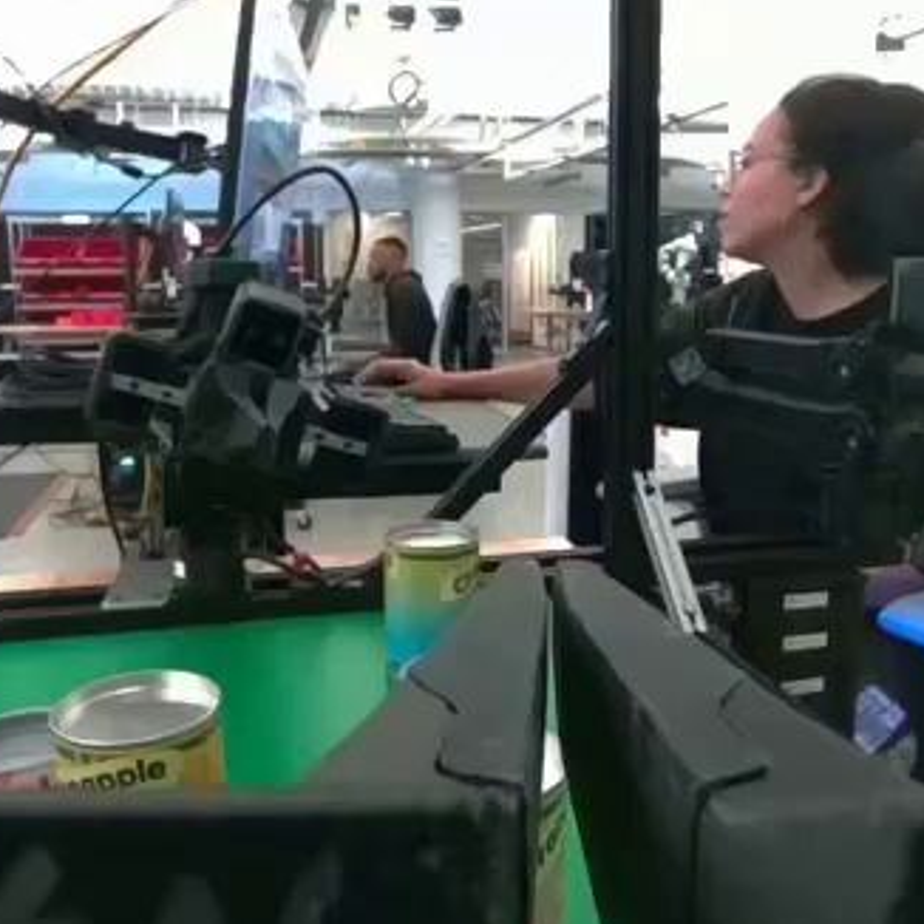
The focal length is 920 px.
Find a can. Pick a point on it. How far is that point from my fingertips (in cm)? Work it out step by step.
Where the fingertips would meet: pixel (549, 600), depth ≈ 11.0 cm
Can: pixel (137, 741), depth ≈ 34.6 cm
Ahead = object depth - fingertip depth = 34.6 - 11.0 = 23.6 cm
Right of the fingertips ≈ -13.4 cm
Down from the fingertips ≈ 9.5 cm
Total distance = sqrt(ahead^2 + right^2 + down^2) = sqrt(23.6^2 + (-13.4)^2 + 9.5^2) = 28.8 cm
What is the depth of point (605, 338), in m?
0.810
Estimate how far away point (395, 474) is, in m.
1.164
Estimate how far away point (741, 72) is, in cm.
433.2
